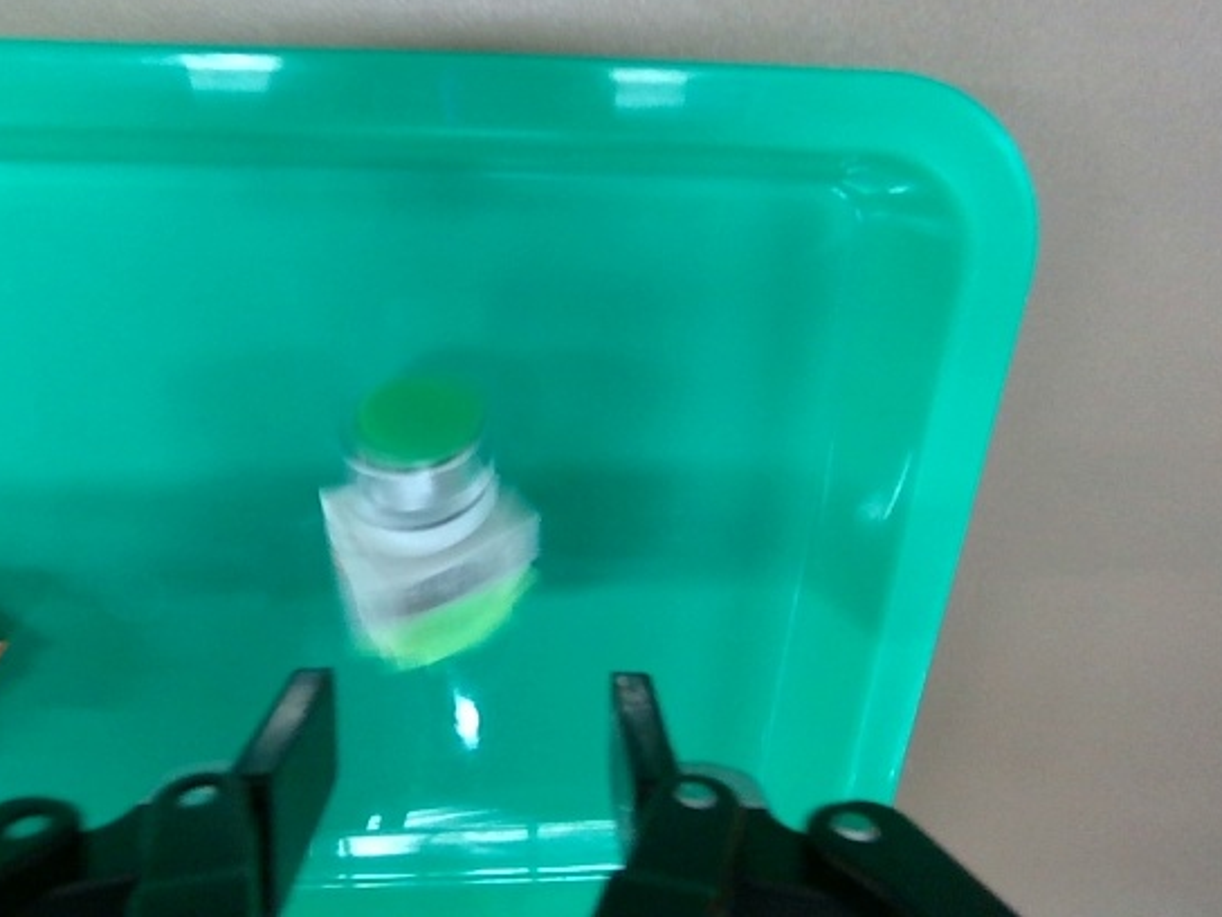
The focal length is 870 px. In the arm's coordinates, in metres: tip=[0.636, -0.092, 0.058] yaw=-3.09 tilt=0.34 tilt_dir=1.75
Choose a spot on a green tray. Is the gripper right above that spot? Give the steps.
Green tray: pixel (70, 241)
Going straight down, the gripper lands at: (471, 621)
Gap right in the picture ~ -0.083 m
Gap up in the picture ~ 0.077 m
Picture right, in the arm's axes = (cos(yaw), sin(yaw)) = (cos(-3.09), sin(-3.09)) = (-0.999, -0.052)
Picture up, in the arm's axes = (-sin(yaw), cos(yaw)) = (0.052, -0.999)
Move = gap right * picture right + gap up * picture up = -0.083 * (-0.999, -0.052) + 0.077 * (0.052, -0.999) = (0.087, -0.073) m
New position = tip + move = (0.636, -0.092) + (0.087, -0.073) = (0.723, -0.165) m
Length of the move = sqrt(0.087**2 + (-0.073)**2) = 0.114 m
Lined up (within 0.02 m)? 0.114 >= 0.02, so no
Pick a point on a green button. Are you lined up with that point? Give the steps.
Green button: pixel (418, 538)
Going straight down, the gripper lands at: (471, 621)
Gap right in the picture ~ -0.010 m
Gap up in the picture ~ 0.019 m
Picture right, in the arm's axes = (cos(yaw), sin(yaw)) = (cos(-3.09), sin(-3.09)) = (-0.999, -0.052)
Picture up, in the arm's axes = (-sin(yaw), cos(yaw)) = (0.052, -0.999)
Move = gap right * picture right + gap up * picture up = -0.010 * (-0.999, -0.052) + 0.019 * (0.052, -0.999) = (0.011, -0.018) m
New position = tip + move = (0.636, -0.092) + (0.011, -0.018) = (0.647, -0.110) m
Length of the move = sqrt(0.011**2 + (-0.018)**2) = 0.021 m
Lined up (within 0.02 m)? 0.021 >= 0.02, so no
